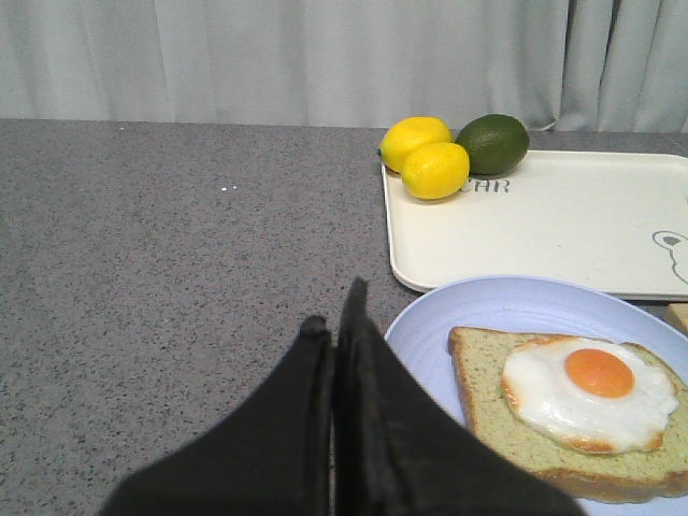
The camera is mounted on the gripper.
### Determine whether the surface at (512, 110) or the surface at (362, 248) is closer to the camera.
The surface at (362, 248)

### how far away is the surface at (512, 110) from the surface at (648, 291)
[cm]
37.6 centimeters

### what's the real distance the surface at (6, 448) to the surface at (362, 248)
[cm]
30.2 centimeters

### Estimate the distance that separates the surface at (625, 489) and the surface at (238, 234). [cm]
36.3 centimeters

